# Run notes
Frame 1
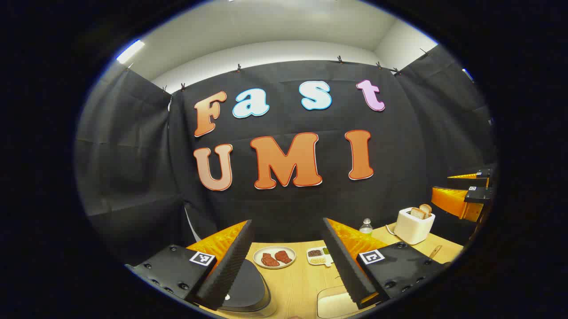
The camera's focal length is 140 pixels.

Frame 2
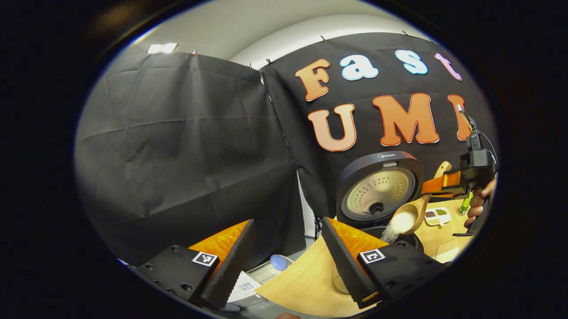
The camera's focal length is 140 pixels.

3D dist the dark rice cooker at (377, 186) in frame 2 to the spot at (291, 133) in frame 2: 90.6 cm
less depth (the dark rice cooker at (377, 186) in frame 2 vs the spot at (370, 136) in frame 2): The dark rice cooker at (377, 186) in frame 2
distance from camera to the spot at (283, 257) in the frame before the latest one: 54.5 cm
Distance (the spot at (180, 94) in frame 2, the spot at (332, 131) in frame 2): 94.2 cm
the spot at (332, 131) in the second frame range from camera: 89.3 cm
